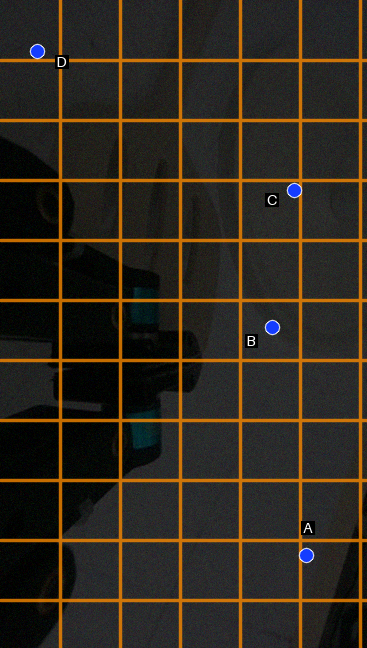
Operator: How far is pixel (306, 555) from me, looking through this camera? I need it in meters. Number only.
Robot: 0.239
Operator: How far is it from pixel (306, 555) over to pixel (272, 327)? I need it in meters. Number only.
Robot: 0.171
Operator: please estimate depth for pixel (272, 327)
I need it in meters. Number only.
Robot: 0.210
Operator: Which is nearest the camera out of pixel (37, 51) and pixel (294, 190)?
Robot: pixel (37, 51)
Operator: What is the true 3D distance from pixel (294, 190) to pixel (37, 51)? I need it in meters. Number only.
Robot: 0.151
